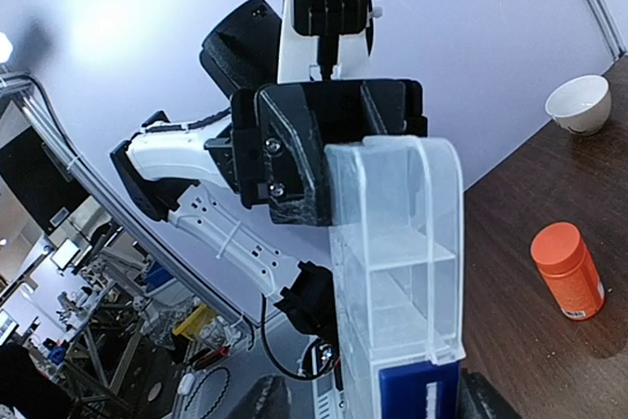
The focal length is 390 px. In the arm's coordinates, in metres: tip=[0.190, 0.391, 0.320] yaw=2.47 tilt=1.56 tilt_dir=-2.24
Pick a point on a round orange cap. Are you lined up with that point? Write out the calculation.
Round orange cap: pixel (559, 249)
Where the gripper would land if lowered vertically: (370, 393)
Gap right in the image ≈ 0.083 m
Gap up in the image ≈ 0.213 m
Image right, in the arm's axes = (cos(yaw), sin(yaw)) = (cos(2.47), sin(2.47)) = (-0.783, 0.622)
Image up, in the arm's axes = (-sin(yaw), cos(yaw)) = (-0.622, -0.783)
Move = gap right · image right + gap up · image up = 0.083 · (-0.783, 0.622) + 0.213 · (-0.622, -0.783) = (-0.197, -0.115) m
Target = tip + move = (0.190, 0.391) + (-0.197, -0.115) = (-0.007, 0.276) m
Length of the move = √((-0.197)² + (-0.115)²) = 0.228 m
Lined up (within 0.02 m)? 0.228 ≥ 0.02, so no
